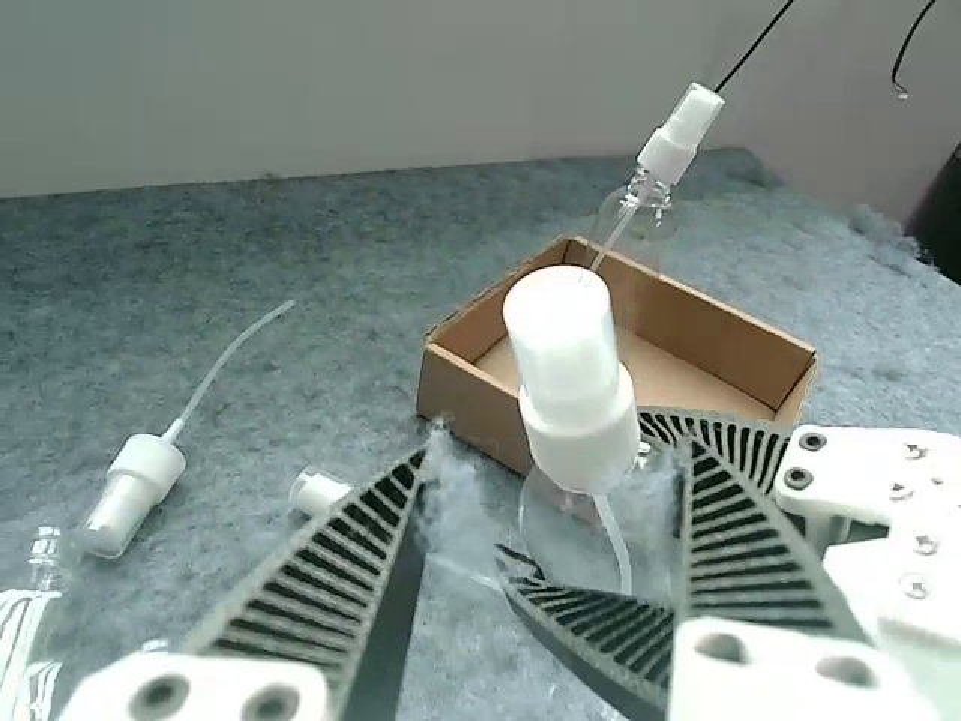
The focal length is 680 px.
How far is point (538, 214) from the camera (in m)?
0.52
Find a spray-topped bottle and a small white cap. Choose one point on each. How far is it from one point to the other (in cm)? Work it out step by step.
Spray-topped bottle: pixel (635, 218), depth ≈ 33.6 cm
Small white cap: pixel (668, 150), depth ≈ 31.4 cm
Gap across the image ≈ 2.8 cm
Depth gap = 33.6 − 31.4 = 2.2 cm
Distance = √(gap across the image² + depth gap²) = √(2.8² + 2.2²) = 3.6 cm
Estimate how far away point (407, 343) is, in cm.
36.7
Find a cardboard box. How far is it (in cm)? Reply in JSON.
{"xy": [698, 353], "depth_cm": 39.5}
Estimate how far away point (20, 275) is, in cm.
34.6
